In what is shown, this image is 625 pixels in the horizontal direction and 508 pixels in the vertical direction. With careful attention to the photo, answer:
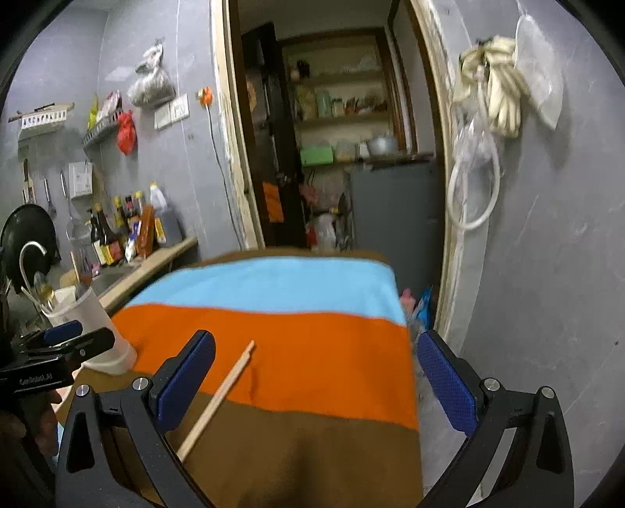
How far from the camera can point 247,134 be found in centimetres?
75.2

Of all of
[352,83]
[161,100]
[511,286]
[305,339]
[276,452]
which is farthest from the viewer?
[352,83]

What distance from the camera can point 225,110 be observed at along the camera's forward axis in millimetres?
643

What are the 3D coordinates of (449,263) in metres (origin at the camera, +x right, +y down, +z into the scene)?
(0.486, -0.001, 0.771)

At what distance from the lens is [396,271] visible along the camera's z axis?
120.1 cm

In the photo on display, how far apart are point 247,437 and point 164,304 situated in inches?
12.96

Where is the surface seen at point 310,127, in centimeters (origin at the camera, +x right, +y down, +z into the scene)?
(-3.1, -114.9, 181.0)

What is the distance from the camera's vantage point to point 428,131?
1176 mm

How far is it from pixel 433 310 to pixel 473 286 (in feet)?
1.088

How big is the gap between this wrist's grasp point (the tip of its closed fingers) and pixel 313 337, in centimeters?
17.6

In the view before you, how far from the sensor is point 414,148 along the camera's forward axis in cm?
152.9

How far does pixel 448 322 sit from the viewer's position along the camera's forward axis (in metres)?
0.853

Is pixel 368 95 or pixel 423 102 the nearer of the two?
pixel 423 102

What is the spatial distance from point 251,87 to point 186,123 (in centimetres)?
79.9

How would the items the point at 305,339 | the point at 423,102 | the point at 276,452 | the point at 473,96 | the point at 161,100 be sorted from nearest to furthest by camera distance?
1. the point at 276,452
2. the point at 305,339
3. the point at 473,96
4. the point at 161,100
5. the point at 423,102

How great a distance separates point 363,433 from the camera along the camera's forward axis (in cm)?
17.1

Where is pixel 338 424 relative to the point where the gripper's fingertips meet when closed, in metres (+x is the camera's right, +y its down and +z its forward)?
(0.020, 0.109, 0.053)

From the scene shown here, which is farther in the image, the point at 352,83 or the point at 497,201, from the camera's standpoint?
the point at 352,83

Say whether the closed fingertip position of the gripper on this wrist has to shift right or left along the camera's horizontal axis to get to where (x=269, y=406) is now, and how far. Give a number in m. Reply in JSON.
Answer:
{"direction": "left", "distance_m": 0.046}

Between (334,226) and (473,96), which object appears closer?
(473,96)

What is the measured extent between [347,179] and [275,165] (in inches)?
25.21

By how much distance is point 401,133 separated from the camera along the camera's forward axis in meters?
1.576

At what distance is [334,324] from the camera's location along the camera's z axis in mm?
313

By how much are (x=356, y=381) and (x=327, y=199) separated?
179.9 cm

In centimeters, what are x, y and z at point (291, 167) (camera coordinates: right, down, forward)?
(-15.4, -64.9, 153.8)

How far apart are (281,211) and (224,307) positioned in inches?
48.79

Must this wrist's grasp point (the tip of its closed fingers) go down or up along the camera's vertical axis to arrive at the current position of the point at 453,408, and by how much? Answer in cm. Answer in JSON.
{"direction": "down", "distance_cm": 1.8}
